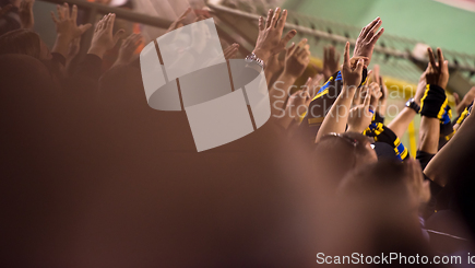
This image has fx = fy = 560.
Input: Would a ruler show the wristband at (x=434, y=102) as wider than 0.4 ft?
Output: No
